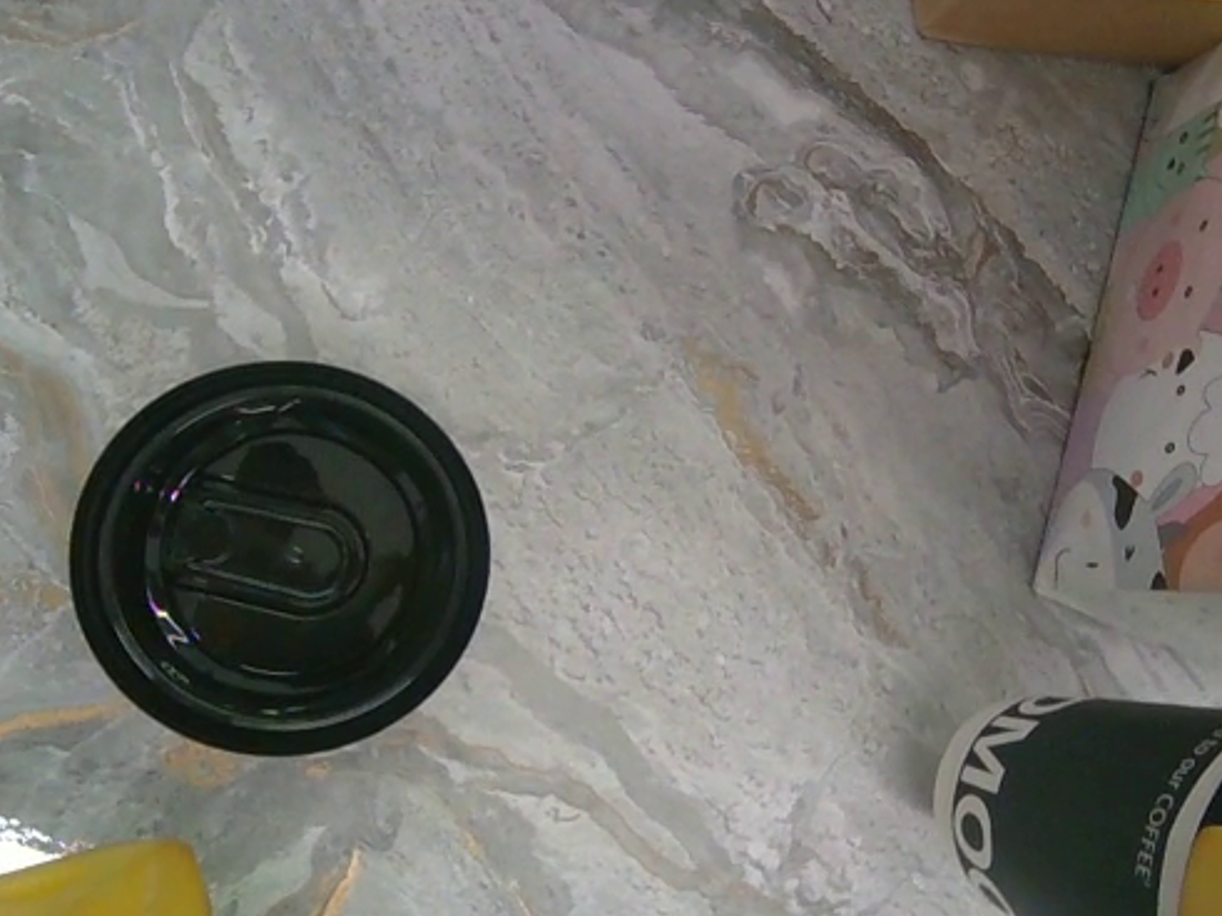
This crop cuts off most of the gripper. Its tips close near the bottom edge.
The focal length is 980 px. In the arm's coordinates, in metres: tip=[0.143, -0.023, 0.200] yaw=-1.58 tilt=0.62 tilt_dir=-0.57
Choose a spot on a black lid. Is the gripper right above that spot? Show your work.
Black lid: pixel (282, 538)
Where the gripper would land: (440, 693)
Gap right in the picture ≈ -0.042 m
Gap up in the picture ≈ 0.042 m
Picture right, in the arm's axes = (cos(yaw), sin(yaw)) = (cos(-1.58), sin(-1.58)) = (-0.009, -1.000)
Picture up, in the arm's axes = (-sin(yaw), cos(yaw)) = (1.000, -0.009)
Move = gap right * picture right + gap up * picture up = -0.042 * (-0.009, -1.000) + 0.042 * (1.000, -0.009) = (0.042, 0.042) m
Goal = tip + move = (0.143, -0.023) + (0.042, 0.042) = (0.185, 0.019) m
Distance to move = sqrt(0.042^2 + 0.042^2) = 0.059 m
Lined up (within 0.02 m)? 0.059 >= 0.02, so no
